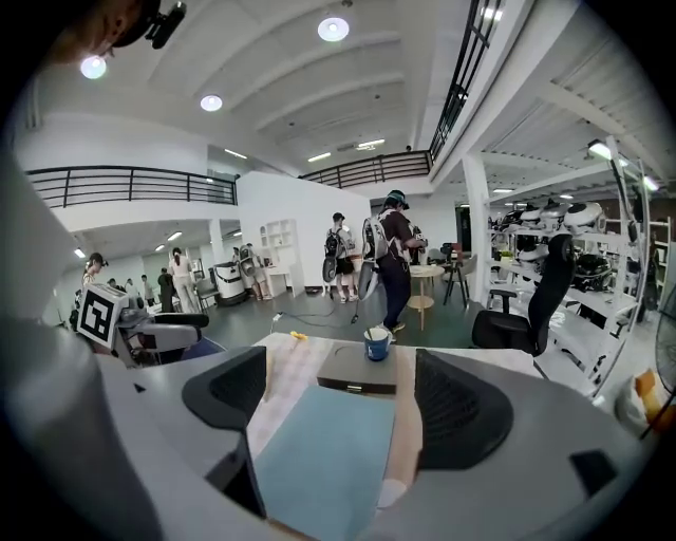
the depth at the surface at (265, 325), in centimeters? Approx. 239.5 centimeters.
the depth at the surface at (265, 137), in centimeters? Approx. 513.4 centimeters.
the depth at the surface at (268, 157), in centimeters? Approx. 548.7 centimeters.
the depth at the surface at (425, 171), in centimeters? Approx. 402.8 centimeters.
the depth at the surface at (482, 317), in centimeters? Approx. 104.6 centimeters.
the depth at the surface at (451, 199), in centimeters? Approx. 468.6 centimeters.
